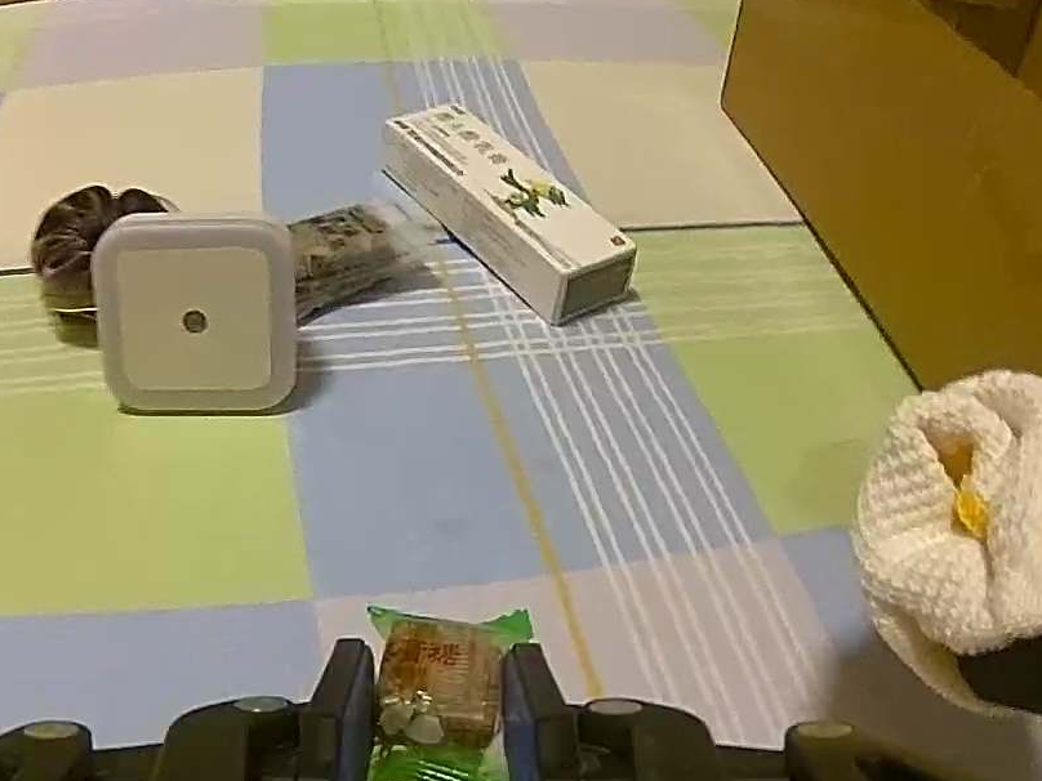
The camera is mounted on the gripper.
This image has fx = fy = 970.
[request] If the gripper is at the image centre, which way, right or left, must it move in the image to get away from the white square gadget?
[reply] Right.
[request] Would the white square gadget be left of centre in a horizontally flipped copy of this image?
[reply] No.
